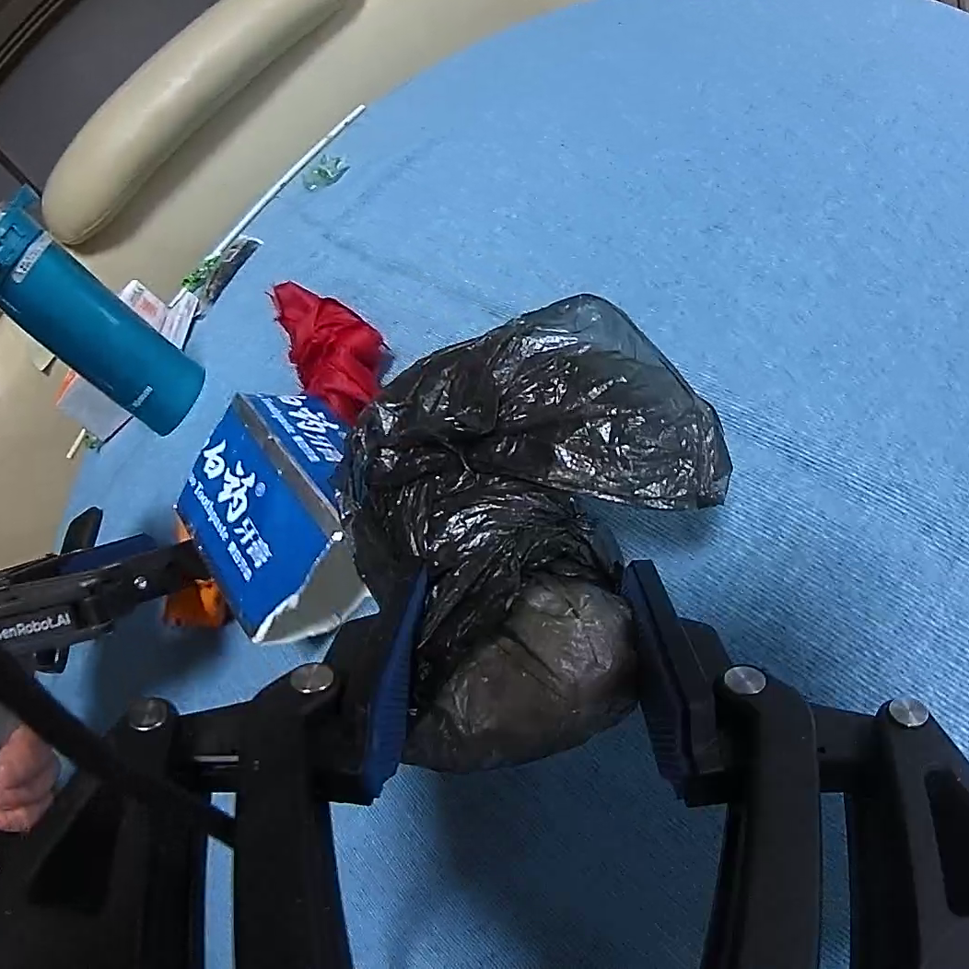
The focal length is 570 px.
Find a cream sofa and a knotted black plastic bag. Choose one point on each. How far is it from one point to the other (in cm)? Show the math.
Cream sofa: at (291, 49), depth ~ 56.5 cm
Knotted black plastic bag: at (521, 472), depth ~ 11.7 cm
Offset in the image plane ~ 56.5 cm
Depth offset = 56.5 - 11.7 = 44.8 cm
Straight-line distance = sqrt(offset in the image plane**2 + depth offset**2) = sqrt(56.5**2 + 44.8**2) = 72.1 cm
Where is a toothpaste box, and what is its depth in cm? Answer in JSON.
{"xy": [263, 509], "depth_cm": 18.1}
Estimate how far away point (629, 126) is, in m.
0.292
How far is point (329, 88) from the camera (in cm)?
61.5
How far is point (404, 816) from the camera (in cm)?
14.1
